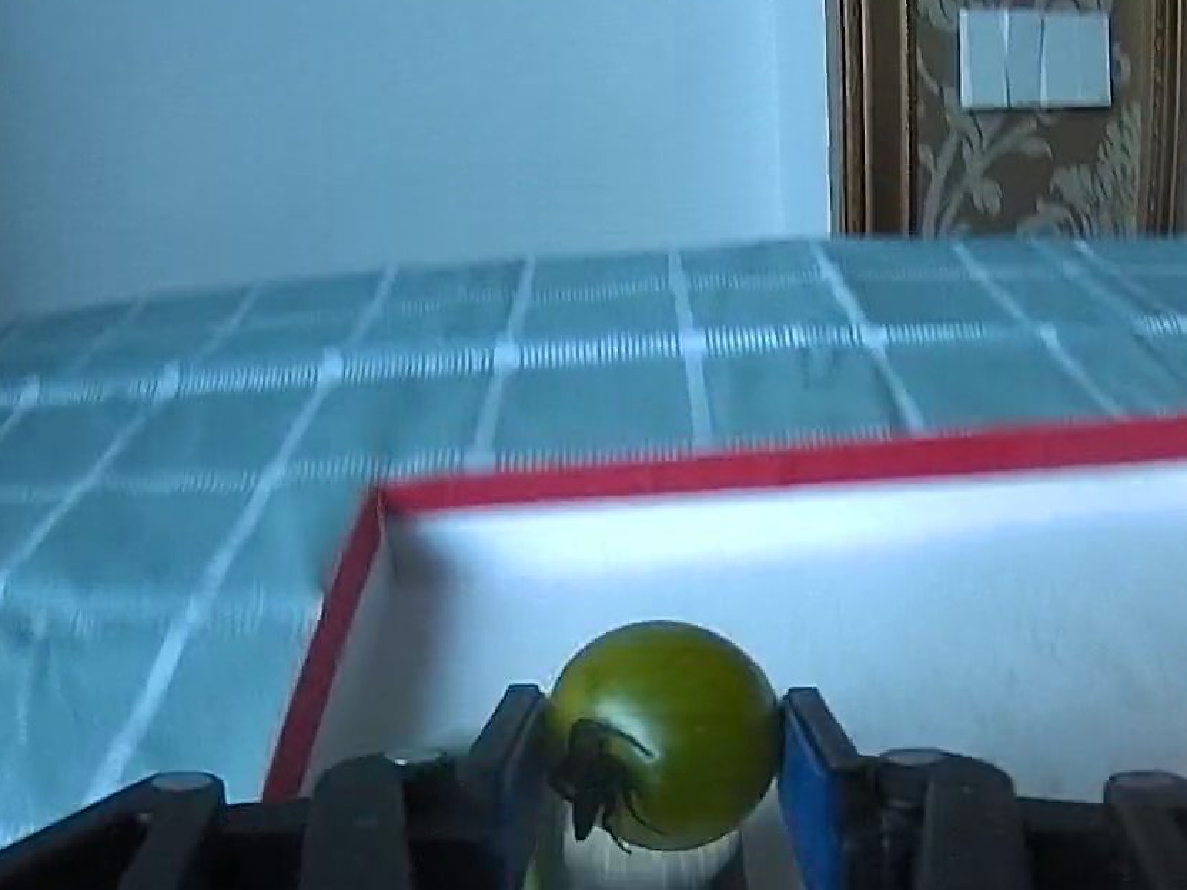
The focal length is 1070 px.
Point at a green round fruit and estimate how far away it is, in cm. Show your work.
Position in the image: (662, 716)
Edges: (664, 622), (664, 849)
Apparent size = 849 - 622 = 227 px
Actual size: about 3.0 cm
Depth = focal length * actual size / apparent size = 1070 * 3.0 / 227 = 14.1 cm
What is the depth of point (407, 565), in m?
0.34
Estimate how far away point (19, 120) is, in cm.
72.1
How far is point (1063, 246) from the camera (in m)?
0.66
